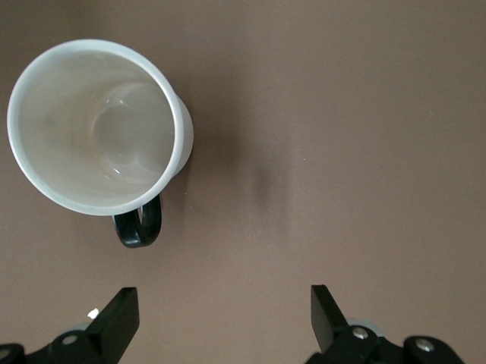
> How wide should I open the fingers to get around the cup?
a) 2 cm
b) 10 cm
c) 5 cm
b
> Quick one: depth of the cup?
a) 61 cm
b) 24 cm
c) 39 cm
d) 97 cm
b
